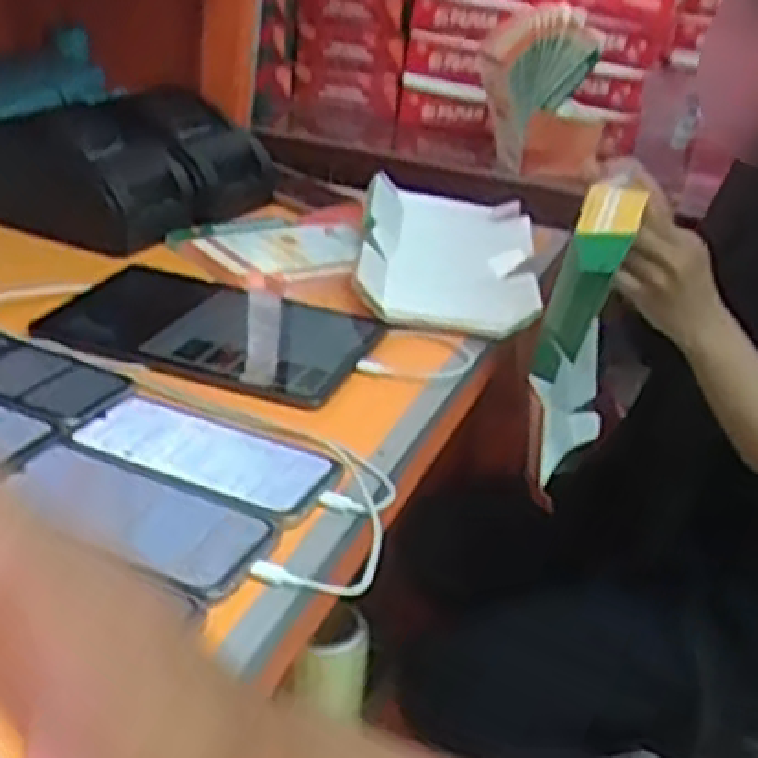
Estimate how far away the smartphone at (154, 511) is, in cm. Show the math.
Opposite edges: (25, 461), (245, 569)
True span across the line of sight ≈ 14.4 cm
Span in the image = √((245 - 25)² + (569 - 461)²) = 245 px
Focal length ≈ 1060 px
Distance from the camera = focal length · true span / span in the image = 1060 · 14.4 / 245 = 62.3 cm
